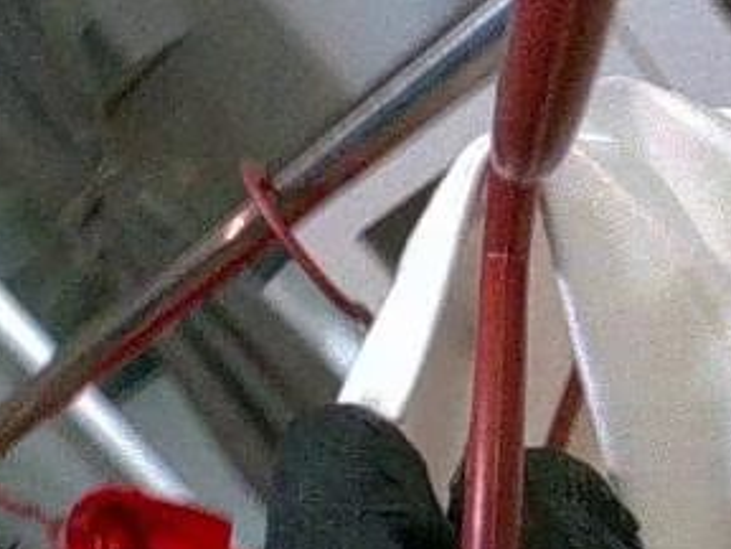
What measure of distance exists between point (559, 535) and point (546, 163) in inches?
1.13

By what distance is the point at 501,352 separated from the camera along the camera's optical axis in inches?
3.13

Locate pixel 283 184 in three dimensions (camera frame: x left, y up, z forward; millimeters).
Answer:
(31, 32, 380)

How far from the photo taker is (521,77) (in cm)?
7.5

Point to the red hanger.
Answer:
(531,174)

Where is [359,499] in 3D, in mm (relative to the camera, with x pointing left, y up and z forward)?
(1, -16, 73)

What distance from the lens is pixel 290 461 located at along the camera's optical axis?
3.32 inches

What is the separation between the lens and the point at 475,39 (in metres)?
0.321

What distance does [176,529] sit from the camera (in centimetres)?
62.7

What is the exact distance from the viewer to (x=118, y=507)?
2.061ft

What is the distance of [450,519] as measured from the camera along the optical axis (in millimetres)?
77

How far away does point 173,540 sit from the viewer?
620mm
